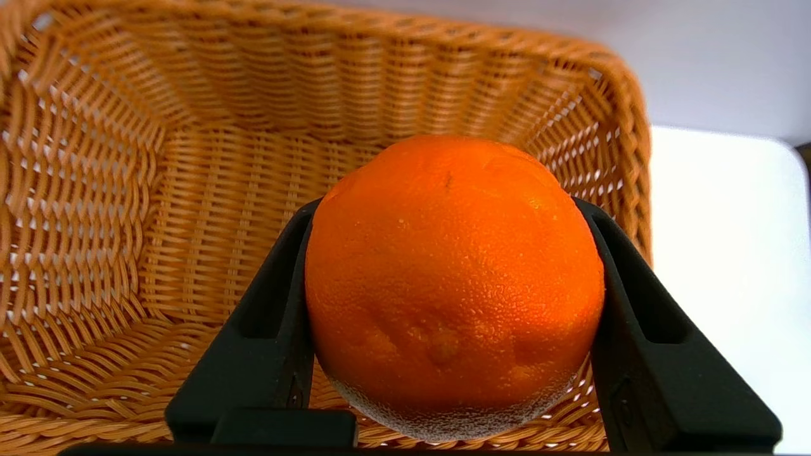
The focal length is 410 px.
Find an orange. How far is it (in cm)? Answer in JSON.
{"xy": [454, 266], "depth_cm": 7.8}
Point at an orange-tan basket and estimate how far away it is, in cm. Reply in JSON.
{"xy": [195, 108], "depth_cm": 24.2}
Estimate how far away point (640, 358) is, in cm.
7.9
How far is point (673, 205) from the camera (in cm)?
29.2
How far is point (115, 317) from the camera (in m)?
0.216
